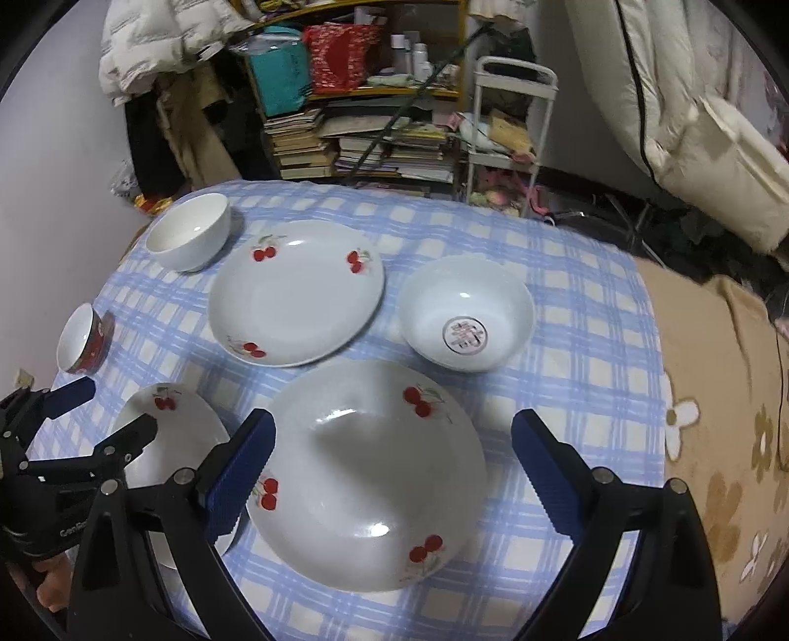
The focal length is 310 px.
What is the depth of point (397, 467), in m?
0.227
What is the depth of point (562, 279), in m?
0.309
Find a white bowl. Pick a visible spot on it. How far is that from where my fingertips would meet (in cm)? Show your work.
Where the fingertips would meet: pixel (396, 411), depth ≈ 12.9 cm
White bowl: pixel (467, 314), depth ≈ 28.7 cm
Ahead = object depth - fingertip depth = 28.7 - 12.9 = 15.8 cm
Right of the fingertips ≈ 7.0 cm
Down from the fingertips ≈ -4.8 cm
Straight-line distance = √(ahead² + right² + down²) = √(15.8² + 7.0² + (-4.8)²) = 17.9 cm
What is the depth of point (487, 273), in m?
0.269
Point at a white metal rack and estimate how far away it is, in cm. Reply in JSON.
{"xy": [543, 89], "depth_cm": 47.6}
